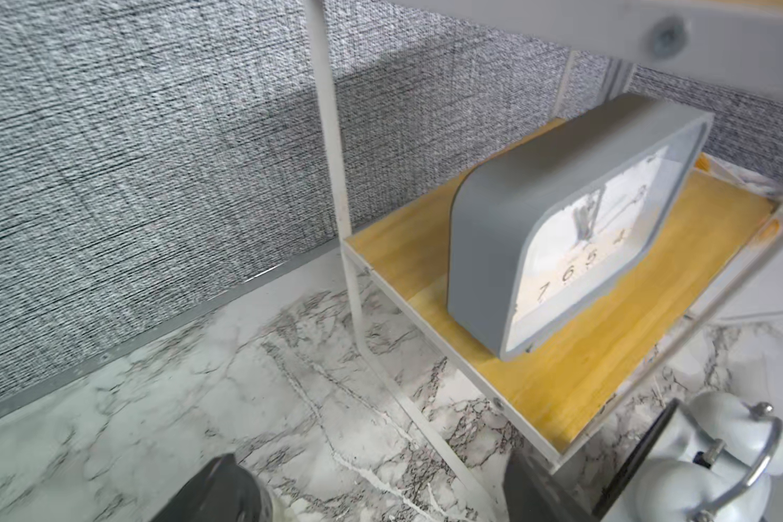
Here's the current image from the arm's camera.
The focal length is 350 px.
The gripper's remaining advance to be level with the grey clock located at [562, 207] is 3.2 inches.
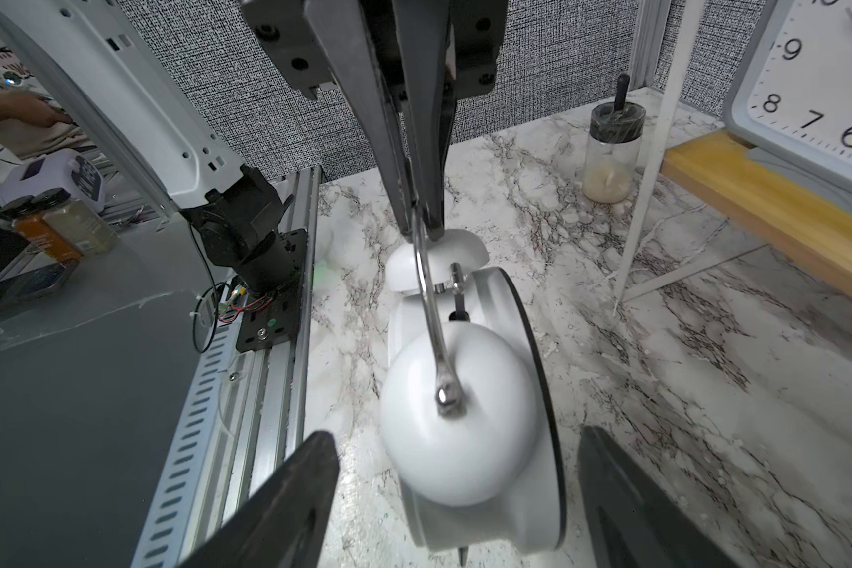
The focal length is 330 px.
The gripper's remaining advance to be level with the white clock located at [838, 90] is 5.8 inches.
